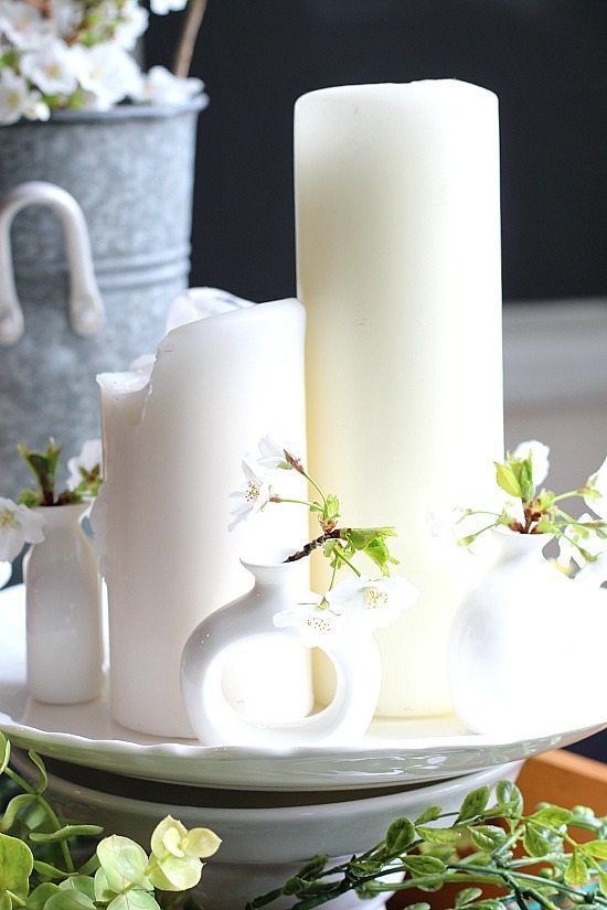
[request] How far is the white bud vase at (274, 673) from me, looking through this camera? Tell me briefly.
[reply] Roughly 75.1 cm.
[request] Determine the distance from pixel (518, 470) to the white bud vase at (274, 673). Tell me briefly.
[reply] About 11.7 cm.
[request] How far away from the viewer does the flowering branch at (333, 549) sit? Tell me briefly.
[reply] I'd estimate 69.2 cm.
[request] Please give distance of the tall white pillar candle at (405, 335) from the flowering branch at (333, 549). Tell me briefly.
[reply] Looks like 10.4 cm.
